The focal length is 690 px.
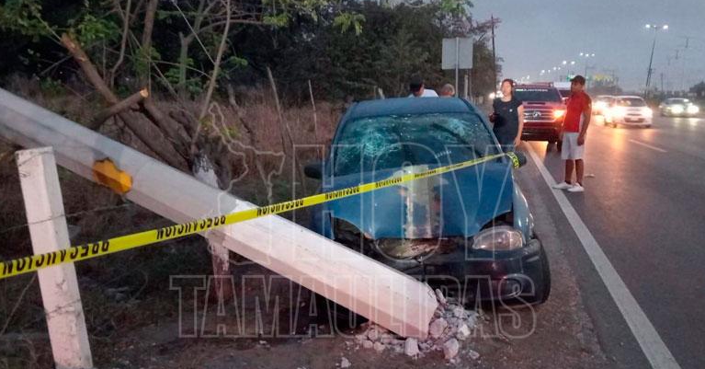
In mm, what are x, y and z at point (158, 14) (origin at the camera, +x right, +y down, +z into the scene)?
(-2015, -1768, 7231)

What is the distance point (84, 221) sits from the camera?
6834mm

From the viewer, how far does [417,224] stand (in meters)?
4.75

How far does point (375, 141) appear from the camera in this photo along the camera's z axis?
626cm

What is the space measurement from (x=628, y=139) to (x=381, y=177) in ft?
59.9

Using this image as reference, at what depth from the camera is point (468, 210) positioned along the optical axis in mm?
4849

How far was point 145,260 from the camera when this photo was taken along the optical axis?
20.0ft

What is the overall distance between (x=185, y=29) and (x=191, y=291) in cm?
1156

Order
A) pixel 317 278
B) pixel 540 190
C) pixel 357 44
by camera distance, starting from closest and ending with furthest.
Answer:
pixel 317 278 → pixel 540 190 → pixel 357 44

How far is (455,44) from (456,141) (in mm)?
11947

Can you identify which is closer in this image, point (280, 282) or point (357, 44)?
point (280, 282)

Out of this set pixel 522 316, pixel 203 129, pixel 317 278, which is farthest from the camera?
pixel 203 129

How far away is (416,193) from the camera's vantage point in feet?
16.6

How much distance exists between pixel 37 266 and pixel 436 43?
22779 mm

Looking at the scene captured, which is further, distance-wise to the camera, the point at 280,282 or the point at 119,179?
the point at 280,282

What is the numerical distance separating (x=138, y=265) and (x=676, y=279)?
15.2ft

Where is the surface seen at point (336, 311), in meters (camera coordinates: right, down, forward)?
(-0.10, 0.85, 4.59)

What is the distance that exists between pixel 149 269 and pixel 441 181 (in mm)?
2574

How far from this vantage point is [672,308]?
16.7ft

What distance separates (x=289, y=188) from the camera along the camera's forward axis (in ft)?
30.6

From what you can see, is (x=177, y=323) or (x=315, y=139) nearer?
(x=177, y=323)

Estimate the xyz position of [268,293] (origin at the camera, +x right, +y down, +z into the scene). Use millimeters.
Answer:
(-669, 869, 5522)

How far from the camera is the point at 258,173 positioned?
10.3 meters
